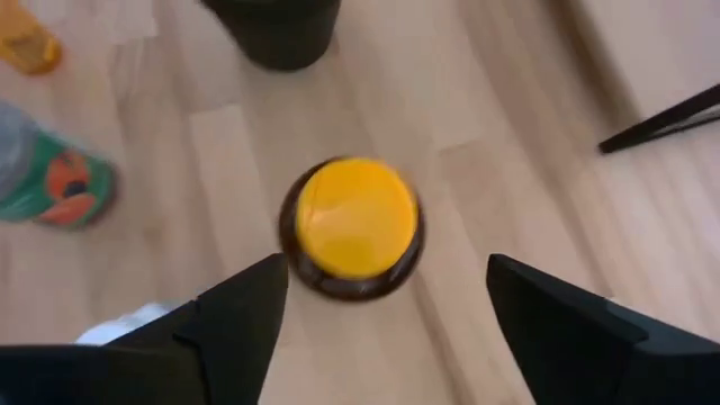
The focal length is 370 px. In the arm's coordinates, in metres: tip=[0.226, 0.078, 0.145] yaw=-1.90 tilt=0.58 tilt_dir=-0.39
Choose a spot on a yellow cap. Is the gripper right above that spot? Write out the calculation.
Yellow cap: pixel (354, 225)
Where the gripper would land: (382, 270)
Error right in the image ~ -0.011 m
Error up in the image ~ 0.016 m
Image right, in the arm's axes = (cos(yaw), sin(yaw)) = (cos(-1.90), sin(-1.90)) = (-0.323, -0.946)
Image up, in the arm's axes = (-sin(yaw), cos(yaw)) = (0.946, -0.323)
Move = error right * image right + error up * image up = -0.011 * (-0.323, -0.946) + 0.016 * (0.946, -0.323) = (0.019, 0.005) m
Goal = tip + move = (0.226, 0.078) + (0.019, 0.005) = (0.245, 0.083) m
Distance to move = sqrt(0.019**2 + 0.005**2) = 0.01965 m
Lined up (within 0.02 m)? 0.01965 < 0.02, so yes
